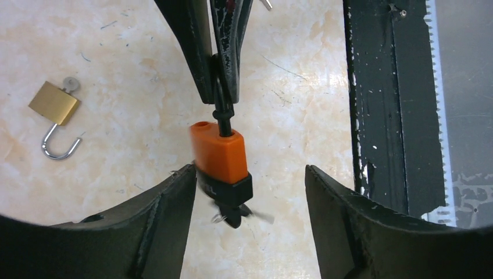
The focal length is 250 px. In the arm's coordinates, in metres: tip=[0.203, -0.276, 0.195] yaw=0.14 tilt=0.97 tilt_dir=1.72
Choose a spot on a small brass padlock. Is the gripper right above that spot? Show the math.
Small brass padlock: at (53, 104)
Spot straight below the gripper: (250, 172)
Error right in the picture ≈ -0.253 m
Error up in the picture ≈ 0.080 m
Picture right, in the arm's axes = (cos(yaw), sin(yaw)) = (cos(0.14), sin(0.14)) = (0.990, 0.140)
Picture up, in the arm's axes = (-sin(yaw), cos(yaw)) = (-0.140, 0.990)
Move = error right × picture right + error up × picture up = -0.253 × (0.990, 0.140) + 0.080 × (-0.140, 0.990) = (-0.262, 0.044) m
New position = tip + move = (0.203, -0.276) + (-0.262, 0.044) = (-0.059, -0.232) m
Length of the move = √((-0.262)² + 0.044²) = 0.266 m
Lined up (within 0.02 m)? 0.266 ≥ 0.02, so no
